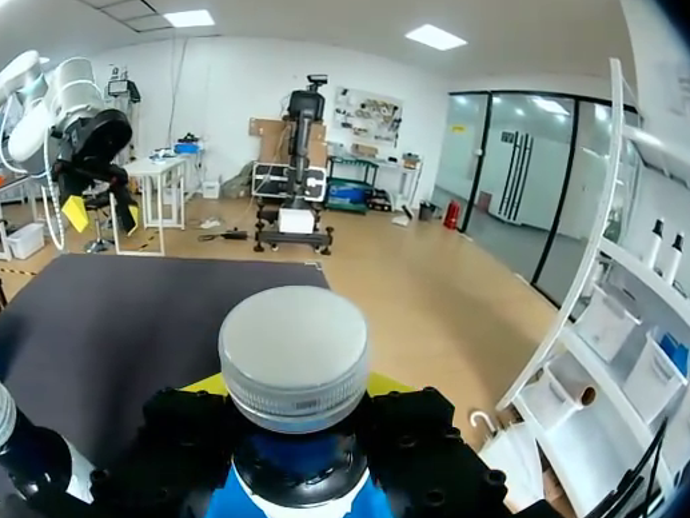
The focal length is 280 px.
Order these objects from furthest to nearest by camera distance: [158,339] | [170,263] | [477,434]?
[477,434] > [170,263] > [158,339]

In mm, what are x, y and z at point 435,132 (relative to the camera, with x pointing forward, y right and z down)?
(4268, 1574, -2115)

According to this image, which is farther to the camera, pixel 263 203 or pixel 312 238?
pixel 263 203

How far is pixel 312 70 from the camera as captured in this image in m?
3.391

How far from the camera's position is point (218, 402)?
0.241ft

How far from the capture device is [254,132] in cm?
345.4

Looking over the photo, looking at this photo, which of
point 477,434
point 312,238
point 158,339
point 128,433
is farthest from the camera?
point 312,238

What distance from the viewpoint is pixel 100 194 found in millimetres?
1937

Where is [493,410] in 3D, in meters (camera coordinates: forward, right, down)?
(1.211, 0.826, 0.794)

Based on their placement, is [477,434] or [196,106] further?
[196,106]

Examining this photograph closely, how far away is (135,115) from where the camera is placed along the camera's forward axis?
283.5 centimetres

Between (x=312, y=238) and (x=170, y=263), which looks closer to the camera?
(x=170, y=263)

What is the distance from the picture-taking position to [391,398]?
82 mm

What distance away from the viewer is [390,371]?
1.420m

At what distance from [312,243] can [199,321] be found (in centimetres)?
207.0

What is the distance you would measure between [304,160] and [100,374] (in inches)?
89.26

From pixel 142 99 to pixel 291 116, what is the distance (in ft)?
8.930

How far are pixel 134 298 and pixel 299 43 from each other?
13.798 feet

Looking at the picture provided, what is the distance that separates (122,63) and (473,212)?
226.37 inches

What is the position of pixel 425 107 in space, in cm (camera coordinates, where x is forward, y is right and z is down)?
(403.4, 137.1, -247.0)

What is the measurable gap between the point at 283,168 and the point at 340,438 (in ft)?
11.232

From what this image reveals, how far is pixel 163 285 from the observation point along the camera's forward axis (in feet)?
1.484

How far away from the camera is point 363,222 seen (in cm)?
358.0
